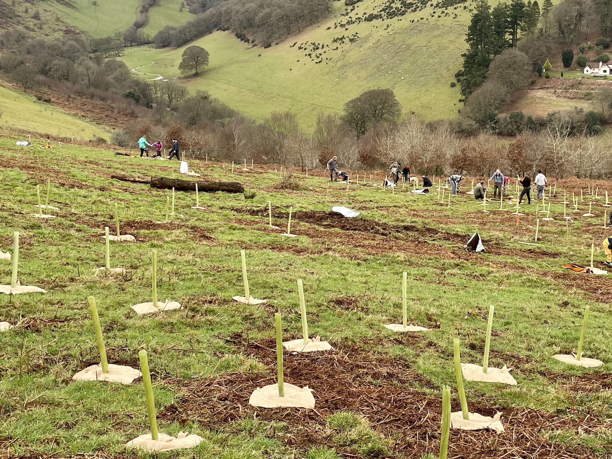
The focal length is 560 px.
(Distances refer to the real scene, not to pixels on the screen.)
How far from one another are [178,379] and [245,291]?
200 inches

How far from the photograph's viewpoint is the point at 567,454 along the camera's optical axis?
788 cm

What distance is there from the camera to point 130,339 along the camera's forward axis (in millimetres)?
11319

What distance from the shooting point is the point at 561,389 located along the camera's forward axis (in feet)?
33.2

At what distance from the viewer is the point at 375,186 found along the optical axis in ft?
154

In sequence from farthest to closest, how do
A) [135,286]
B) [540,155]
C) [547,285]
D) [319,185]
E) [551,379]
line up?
[540,155] → [319,185] → [547,285] → [135,286] → [551,379]

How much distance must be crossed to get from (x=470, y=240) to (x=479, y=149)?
44752mm

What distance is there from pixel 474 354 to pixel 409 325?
2.03m

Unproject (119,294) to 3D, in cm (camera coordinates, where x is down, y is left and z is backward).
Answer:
(145, 421, -1383)

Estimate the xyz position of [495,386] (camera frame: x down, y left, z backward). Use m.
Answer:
(2.92, -3.57, -10.33)

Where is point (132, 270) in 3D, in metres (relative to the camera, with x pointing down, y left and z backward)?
(1.05, 4.52, -15.86)

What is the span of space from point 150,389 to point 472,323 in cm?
913

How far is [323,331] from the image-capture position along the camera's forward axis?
41.7 feet

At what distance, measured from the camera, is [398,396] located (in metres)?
9.60

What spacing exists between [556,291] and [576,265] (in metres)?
4.58

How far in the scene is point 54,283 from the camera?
14240 mm

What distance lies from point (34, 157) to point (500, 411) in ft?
113

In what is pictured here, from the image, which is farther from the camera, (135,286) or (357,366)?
(135,286)

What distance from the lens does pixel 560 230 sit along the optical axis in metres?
29.0

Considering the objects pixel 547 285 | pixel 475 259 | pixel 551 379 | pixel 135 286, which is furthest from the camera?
pixel 475 259

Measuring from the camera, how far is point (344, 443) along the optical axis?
26.4 ft

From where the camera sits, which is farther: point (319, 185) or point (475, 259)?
point (319, 185)

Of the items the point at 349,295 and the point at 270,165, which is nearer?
the point at 349,295
